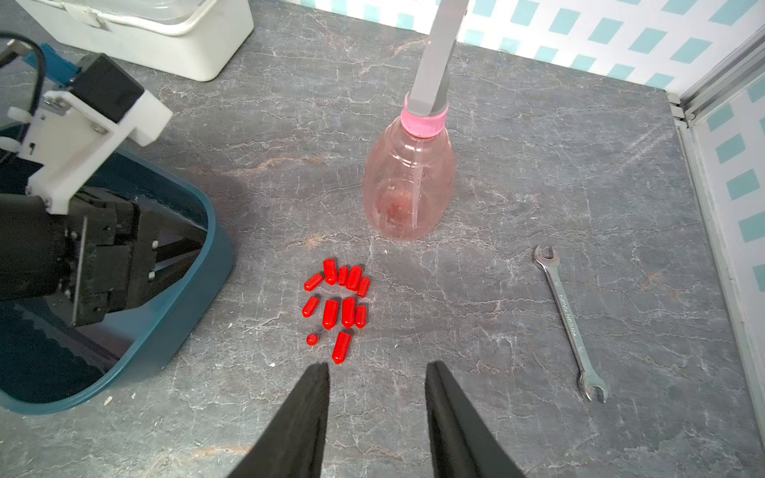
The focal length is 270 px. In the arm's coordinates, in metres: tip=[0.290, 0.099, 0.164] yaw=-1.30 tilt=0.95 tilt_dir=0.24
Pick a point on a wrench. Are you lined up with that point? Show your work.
Wrench: at (593, 387)
Spot straight below the gripper: (369, 383)
Offset right in the picture ≈ 0.200 m
Offset up in the picture ≈ -0.001 m
Picture right, in the arm's axes = (cos(yaw), sin(yaw)) = (cos(-1.30), sin(-1.30)) = (0.267, -0.964)
Picture up, in the arm's axes = (-sin(yaw), cos(yaw)) = (0.964, 0.267)
Move = offset right × picture right + offset up × picture up = 0.200 × (0.267, -0.964) + (-0.001) × (0.964, 0.267) = (0.052, -0.193) m
Goal = tip + move = (0.290, 0.099) + (0.052, -0.193) = (0.342, -0.094) m
Length of the move = √(0.052² + (-0.193)²) = 0.200 m
Lined up (within 0.02 m)? 0.200 ≥ 0.02, so no
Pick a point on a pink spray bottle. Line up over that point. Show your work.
Pink spray bottle: at (410, 163)
Spot straight below the gripper: (369, 383)
Offset right in the picture ≈ 0.025 m
Offset up in the picture ≈ 0.137 m
Picture right, in the arm's axes = (cos(yaw), sin(yaw)) = (cos(-1.30), sin(-1.30)) = (0.267, -0.964)
Picture up, in the arm's axes = (-sin(yaw), cos(yaw)) = (0.964, 0.267)
Move = offset right × picture right + offset up × picture up = 0.025 × (0.267, -0.964) + 0.137 × (0.964, 0.267) = (0.139, 0.012) m
Goal = tip + move = (0.290, 0.099) + (0.139, 0.012) = (0.429, 0.111) m
Length of the move = √(0.139² + 0.012²) = 0.140 m
Already lined up (within 0.02 m)? 0.140 ≥ 0.02, so no
